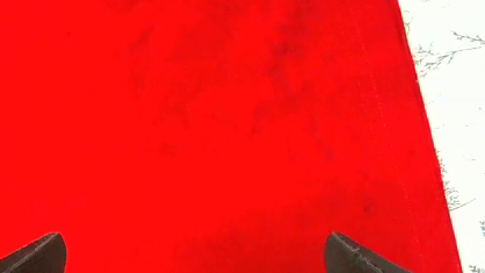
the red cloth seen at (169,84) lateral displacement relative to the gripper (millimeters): left 14
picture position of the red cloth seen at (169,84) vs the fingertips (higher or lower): higher
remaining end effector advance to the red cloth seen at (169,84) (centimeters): 11.6
